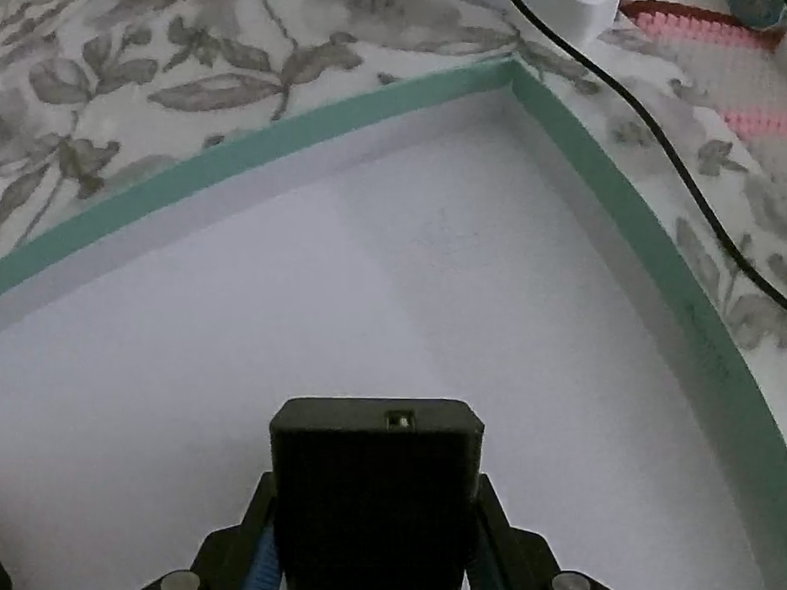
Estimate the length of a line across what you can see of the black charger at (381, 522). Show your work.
Actual span ≈ 4.2 cm
Endpoints: (272, 521), (476, 523)
Apparent span = sqrt((476 - 272)^2 + (523 - 521)^2) = 204 px
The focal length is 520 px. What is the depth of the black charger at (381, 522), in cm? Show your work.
Distance from the camera = focal length * actual span / apparent span = 520 * 4.2 / 204 = 10.7 cm
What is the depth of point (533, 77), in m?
0.155
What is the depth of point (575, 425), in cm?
14.3
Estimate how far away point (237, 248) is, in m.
0.169
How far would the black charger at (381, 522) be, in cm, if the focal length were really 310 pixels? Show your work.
Distance from the camera = focal length * actual span / apparent span = 310 * 4.2 / 204 = 6.4 cm
